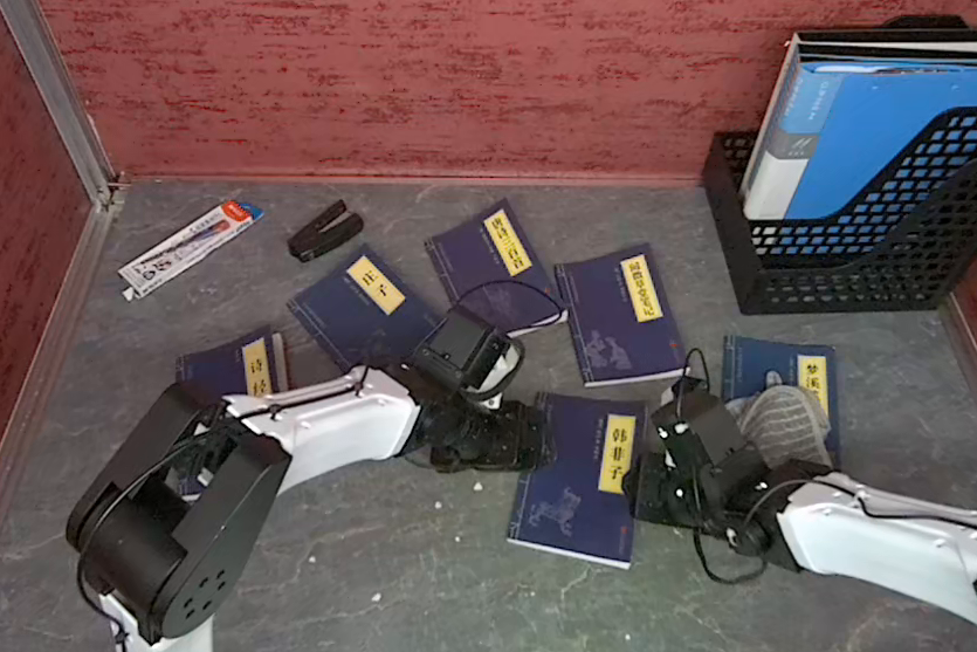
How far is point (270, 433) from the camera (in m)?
0.533
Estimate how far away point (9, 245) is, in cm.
104.3
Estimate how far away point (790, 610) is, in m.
0.865
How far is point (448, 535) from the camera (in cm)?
90.7
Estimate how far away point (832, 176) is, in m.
1.022
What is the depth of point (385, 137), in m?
1.205
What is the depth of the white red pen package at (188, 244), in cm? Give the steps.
Edges: (122, 285), (253, 202)
Real span ≈ 20.6 cm
Span in pixels = √((253 − 122)² + (285 − 202)²) = 155 px
Focal length ≈ 850 px
Distance = focal length × real span ÷ span in pixels = 850 × 20.6 ÷ 155 = 113.0 cm
